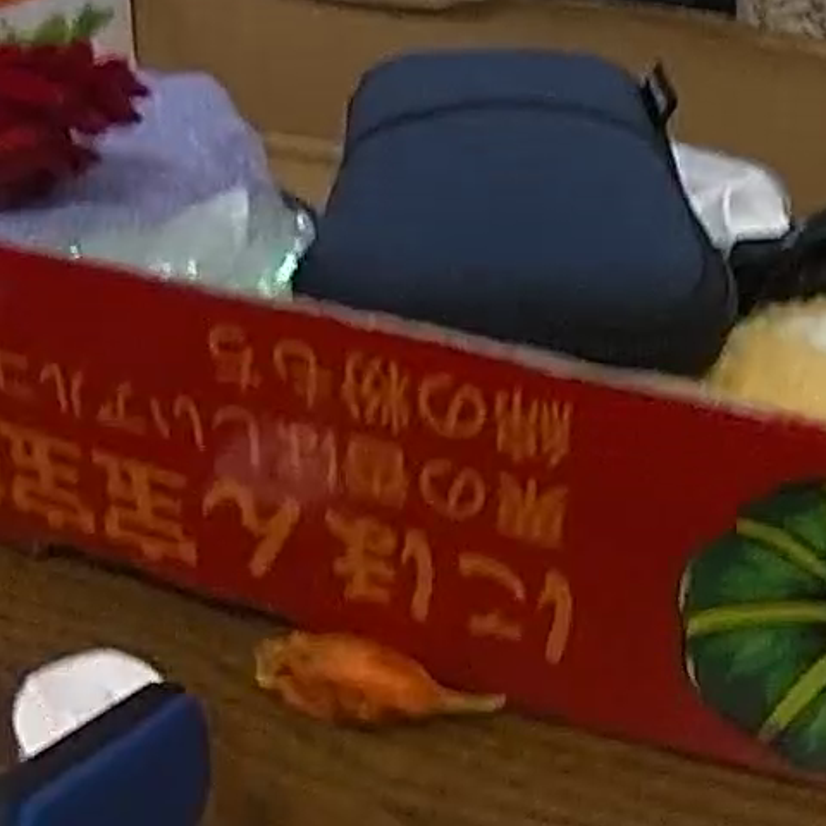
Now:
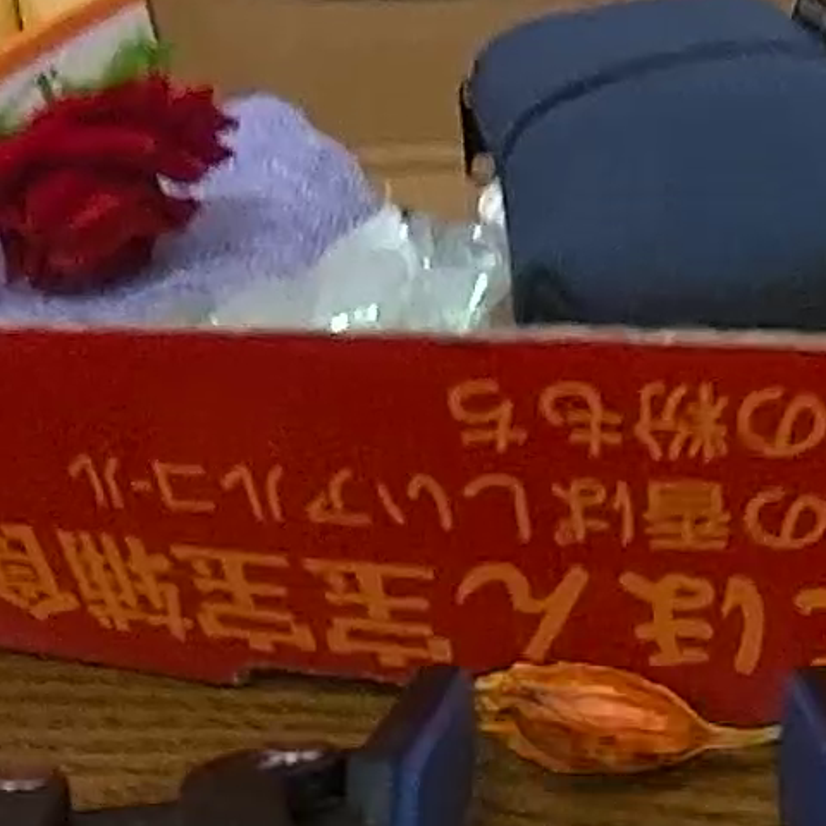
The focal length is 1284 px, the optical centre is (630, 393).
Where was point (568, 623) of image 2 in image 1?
[283, 547]
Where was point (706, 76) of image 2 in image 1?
[514, 124]
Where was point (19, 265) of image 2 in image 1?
out of view
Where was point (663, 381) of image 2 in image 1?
[364, 354]
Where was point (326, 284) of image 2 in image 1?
[170, 237]
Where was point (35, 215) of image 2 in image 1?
out of view
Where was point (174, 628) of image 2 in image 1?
out of view
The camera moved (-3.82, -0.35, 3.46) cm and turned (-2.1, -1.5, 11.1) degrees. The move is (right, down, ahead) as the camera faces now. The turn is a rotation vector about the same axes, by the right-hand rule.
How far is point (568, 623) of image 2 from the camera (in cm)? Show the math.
Same point in image 1: (283, 547)
Lens distortion: too large to triangulate
Depth by eye ≈ 17.4 cm
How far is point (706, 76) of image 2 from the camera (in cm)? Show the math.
Same point in image 1: (514, 124)
Lens distortion: small
With the camera's turn undone = (514, 124) rotated by (2.1, 1.5, -11.1) degrees = (492, 100)
Disparity in x = 492 - 706 = -214 px
Pixels from centre = 492 - 630 = -138 px
Depth = (focal length · move right - pixels from centre · move ahead) / disparity = (1284 · (-3.82) - (-138) · 3.46) / (-214) = (-4904.88 - (-477.48)) / (-214) = -4427.4 / (-214) = 20.7 cm
